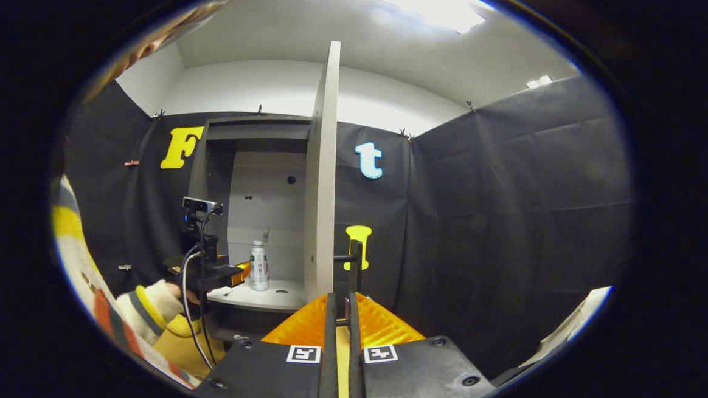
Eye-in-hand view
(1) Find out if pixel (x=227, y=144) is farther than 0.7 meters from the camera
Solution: no
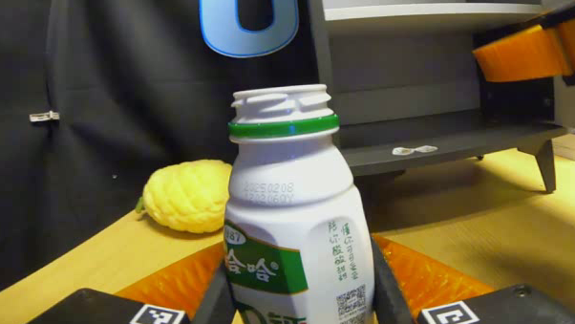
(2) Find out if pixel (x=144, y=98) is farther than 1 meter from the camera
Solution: no
